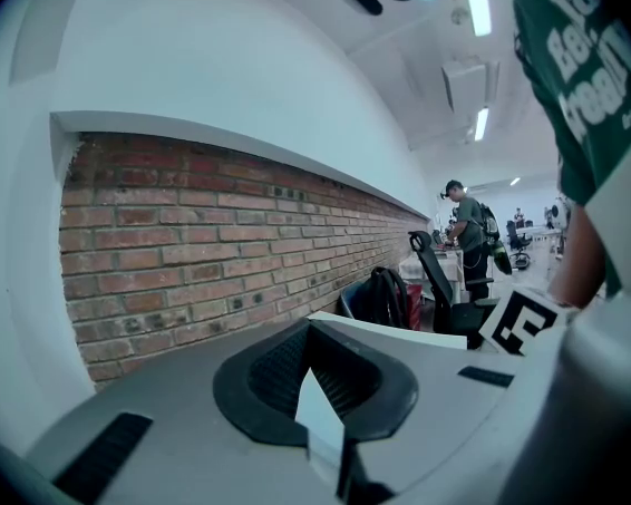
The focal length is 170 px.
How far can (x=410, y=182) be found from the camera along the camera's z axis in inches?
82.62

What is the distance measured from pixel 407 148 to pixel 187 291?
11.137ft

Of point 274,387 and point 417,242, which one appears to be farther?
point 417,242

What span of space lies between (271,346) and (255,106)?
66.9 cm

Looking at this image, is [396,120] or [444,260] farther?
[396,120]

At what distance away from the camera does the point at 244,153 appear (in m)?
0.55

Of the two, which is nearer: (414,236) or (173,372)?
(173,372)

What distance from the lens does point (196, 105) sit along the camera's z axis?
0.962 ft

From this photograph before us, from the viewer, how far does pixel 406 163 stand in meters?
2.05

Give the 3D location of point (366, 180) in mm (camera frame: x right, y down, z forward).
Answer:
(322, -450, 979)

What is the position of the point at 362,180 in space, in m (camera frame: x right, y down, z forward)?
(0.290, -0.434, 0.946)

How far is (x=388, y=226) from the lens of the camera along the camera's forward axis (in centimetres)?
162.4

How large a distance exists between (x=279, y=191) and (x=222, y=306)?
0.50 m

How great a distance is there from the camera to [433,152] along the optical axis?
279.9 centimetres

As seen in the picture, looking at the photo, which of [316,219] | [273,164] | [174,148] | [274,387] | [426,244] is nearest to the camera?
[274,387]

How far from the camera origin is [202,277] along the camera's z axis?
44.5 centimetres

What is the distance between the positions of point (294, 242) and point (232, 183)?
1.146ft

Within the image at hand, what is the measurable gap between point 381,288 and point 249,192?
716mm

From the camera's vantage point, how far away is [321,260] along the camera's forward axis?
85.0 centimetres

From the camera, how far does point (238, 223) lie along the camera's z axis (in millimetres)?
539

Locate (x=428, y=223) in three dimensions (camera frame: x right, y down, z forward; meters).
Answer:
(2.862, -0.694, 3.799)

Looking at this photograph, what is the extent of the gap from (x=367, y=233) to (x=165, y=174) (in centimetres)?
122.3

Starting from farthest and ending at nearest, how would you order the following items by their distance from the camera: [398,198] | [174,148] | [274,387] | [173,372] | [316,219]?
[398,198] > [316,219] > [174,148] > [173,372] > [274,387]
